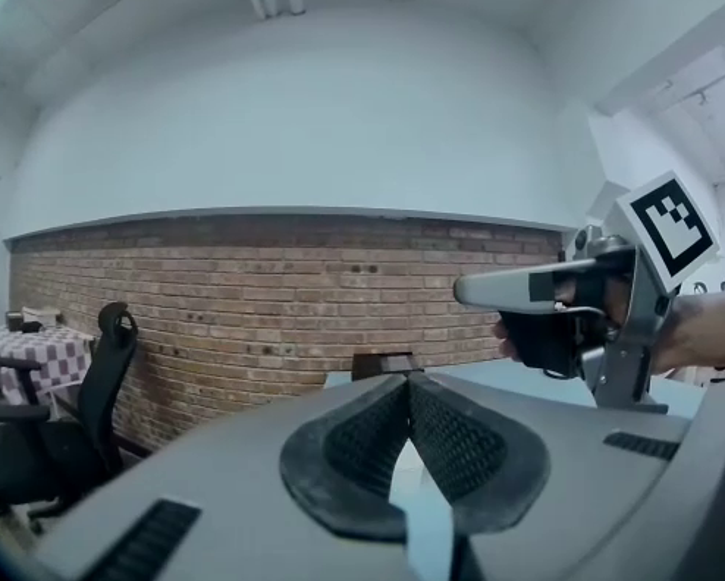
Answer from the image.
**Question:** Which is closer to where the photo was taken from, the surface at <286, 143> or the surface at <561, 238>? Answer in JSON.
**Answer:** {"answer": "surface at <286, 143>"}

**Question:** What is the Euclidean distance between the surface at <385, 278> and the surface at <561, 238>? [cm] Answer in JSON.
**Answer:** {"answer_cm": 104.7}

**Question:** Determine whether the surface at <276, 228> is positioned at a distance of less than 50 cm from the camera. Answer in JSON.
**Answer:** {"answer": false}

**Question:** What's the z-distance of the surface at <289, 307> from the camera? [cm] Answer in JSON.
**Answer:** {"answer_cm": 95.1}

